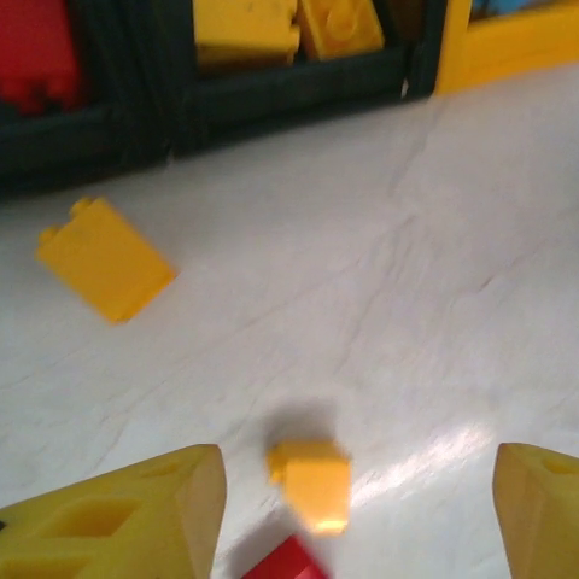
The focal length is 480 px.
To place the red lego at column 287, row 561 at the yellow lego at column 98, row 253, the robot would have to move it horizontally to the left in the image.
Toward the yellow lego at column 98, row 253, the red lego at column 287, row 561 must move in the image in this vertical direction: up.
